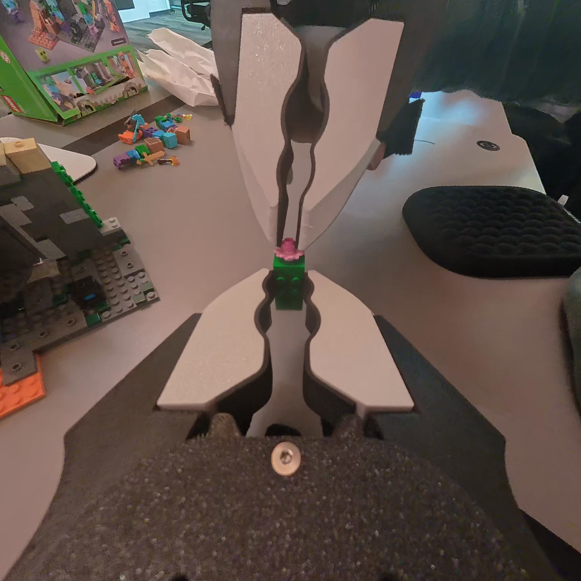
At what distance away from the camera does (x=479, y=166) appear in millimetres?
356

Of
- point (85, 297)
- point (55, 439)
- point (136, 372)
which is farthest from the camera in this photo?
point (85, 297)

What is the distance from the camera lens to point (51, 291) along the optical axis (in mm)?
189

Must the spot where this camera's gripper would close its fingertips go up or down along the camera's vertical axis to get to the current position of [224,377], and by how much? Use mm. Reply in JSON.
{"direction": "down", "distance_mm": 34}

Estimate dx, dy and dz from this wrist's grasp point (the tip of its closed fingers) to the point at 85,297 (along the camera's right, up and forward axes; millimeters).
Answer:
(-147, -15, 32)

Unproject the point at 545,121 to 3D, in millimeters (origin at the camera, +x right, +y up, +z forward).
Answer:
(723, 480, 691)

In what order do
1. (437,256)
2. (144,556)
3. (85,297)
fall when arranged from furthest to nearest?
1. (437,256)
2. (85,297)
3. (144,556)

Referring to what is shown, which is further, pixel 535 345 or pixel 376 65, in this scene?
pixel 535 345

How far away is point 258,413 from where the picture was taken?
0.153 m

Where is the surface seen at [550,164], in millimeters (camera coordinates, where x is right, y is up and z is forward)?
(793, 384, 742)

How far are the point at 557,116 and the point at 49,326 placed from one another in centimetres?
115.3

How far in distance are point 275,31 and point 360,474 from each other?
15.1cm

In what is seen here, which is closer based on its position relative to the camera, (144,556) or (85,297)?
(144,556)

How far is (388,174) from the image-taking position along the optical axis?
32.9 centimetres

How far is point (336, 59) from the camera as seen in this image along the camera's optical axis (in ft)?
0.317

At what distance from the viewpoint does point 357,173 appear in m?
0.104

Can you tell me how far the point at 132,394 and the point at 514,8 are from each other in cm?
27.7

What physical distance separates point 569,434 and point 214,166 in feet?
1.337

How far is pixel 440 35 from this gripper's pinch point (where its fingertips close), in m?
0.178

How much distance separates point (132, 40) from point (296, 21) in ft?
16.363

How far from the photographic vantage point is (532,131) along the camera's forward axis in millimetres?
702

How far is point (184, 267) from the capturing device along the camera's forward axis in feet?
0.711

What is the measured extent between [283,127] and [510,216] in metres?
0.279

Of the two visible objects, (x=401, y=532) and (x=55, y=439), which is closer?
(x=401, y=532)

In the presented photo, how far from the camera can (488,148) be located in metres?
0.394

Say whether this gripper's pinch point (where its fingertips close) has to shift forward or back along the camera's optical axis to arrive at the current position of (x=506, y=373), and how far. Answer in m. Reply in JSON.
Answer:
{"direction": "forward", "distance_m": 0.033}

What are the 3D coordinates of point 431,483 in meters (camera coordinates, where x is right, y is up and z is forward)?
(0.027, -0.036, 0.046)
